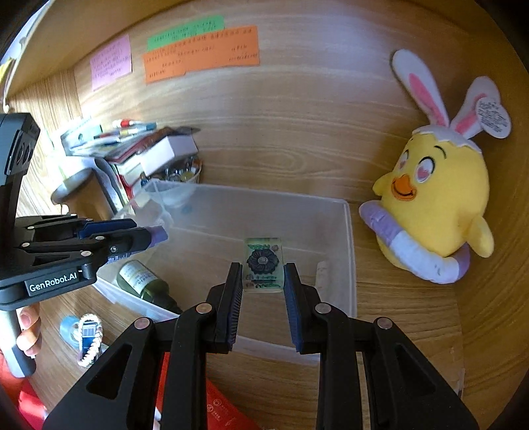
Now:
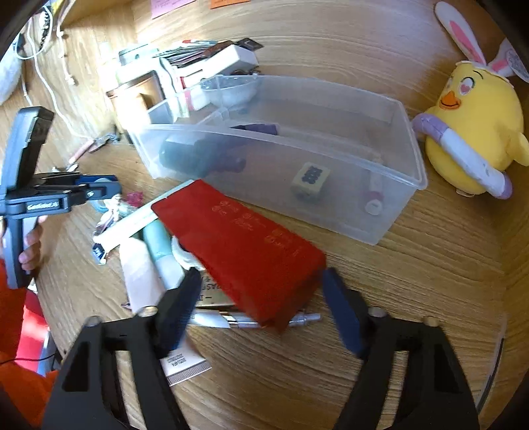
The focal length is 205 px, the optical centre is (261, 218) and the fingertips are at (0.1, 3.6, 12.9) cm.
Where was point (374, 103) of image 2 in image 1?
[317, 207]
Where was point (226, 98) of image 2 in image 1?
[167, 201]
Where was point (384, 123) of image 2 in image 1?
[329, 225]
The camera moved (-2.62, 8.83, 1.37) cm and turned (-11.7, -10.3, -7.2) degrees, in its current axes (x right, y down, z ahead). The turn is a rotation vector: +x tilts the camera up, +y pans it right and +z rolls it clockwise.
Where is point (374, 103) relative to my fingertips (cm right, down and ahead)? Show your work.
Match in image 1: (317, 207)
Lens distortion: too large to triangulate
Depth ≈ 18.0 cm
Right of the camera ≈ 12.9 cm
Down from the camera ≈ -13.2 cm
From the fingertips = (right, down, depth) − fingertips = (12.9, -13.2, 18.0) − (0.1, 3.6, 12.9) = (12.8, -16.8, 5.1) cm
Between the fingers? no
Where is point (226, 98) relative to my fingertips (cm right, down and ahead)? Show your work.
Match in image 1: (167, 201)
Lens distortion: too large to triangulate
Depth ≈ 26.7 cm
Right of the camera ≈ -5.2 cm
Down from the camera ≈ -18.2 cm
From the fingertips = (right, down, depth) − fingertips = (-5.2, -18.2, 26.7) − (0.1, 3.6, 12.9) = (-5.3, -21.8, 13.8) cm
Between the fingers? no
